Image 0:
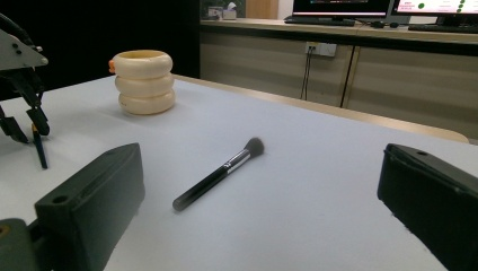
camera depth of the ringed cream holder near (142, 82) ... 16 in.
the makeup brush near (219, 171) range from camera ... 11 in.
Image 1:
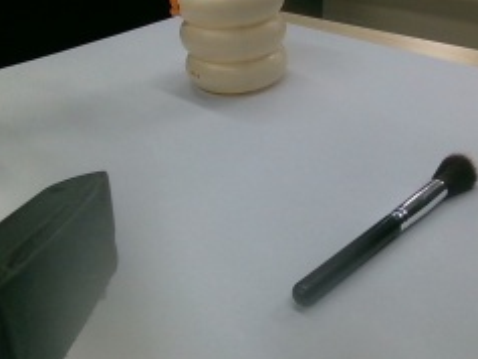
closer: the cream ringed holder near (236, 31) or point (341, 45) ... The cream ringed holder near (236, 31).
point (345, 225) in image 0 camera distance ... 9 in.
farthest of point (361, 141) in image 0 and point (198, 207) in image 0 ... Point (361, 141) in image 0.
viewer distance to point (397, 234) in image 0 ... 9 in.
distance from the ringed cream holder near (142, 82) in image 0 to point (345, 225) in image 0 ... 14 in.
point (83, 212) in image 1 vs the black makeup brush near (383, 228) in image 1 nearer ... Point (83, 212) in image 1.
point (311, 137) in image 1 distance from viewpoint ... 13 in.
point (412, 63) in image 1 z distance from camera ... 17 in.
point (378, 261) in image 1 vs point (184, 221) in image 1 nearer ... Point (378, 261) in image 1.
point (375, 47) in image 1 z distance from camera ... 19 in.
